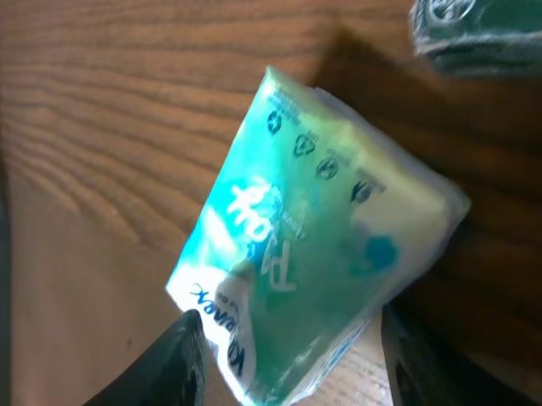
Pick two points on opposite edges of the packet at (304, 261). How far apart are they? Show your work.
Actual span: about 4.7 cm
Edges: (211, 193), (375, 314)
Apparent span = sqrt((375 - 211)^2 + (314 - 193)^2) = 204 px
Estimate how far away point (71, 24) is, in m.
0.19
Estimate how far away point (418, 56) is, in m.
0.09
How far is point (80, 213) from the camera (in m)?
0.20
